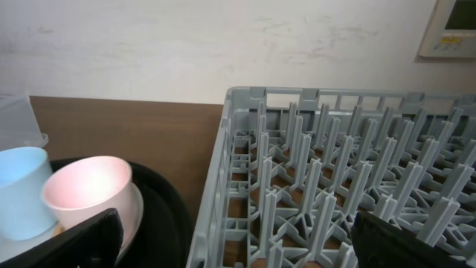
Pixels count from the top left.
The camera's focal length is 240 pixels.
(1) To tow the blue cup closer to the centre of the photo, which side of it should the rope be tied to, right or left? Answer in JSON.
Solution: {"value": "right"}
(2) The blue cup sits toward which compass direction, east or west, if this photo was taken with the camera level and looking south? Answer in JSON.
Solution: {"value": "east"}
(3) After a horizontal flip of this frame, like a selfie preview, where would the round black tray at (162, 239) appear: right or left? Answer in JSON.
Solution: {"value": "right"}
